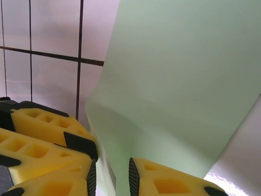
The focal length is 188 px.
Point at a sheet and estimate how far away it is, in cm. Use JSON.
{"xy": [180, 68], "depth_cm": 10.3}
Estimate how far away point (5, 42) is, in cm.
28.8
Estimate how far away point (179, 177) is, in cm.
7.0
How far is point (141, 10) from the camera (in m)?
0.115
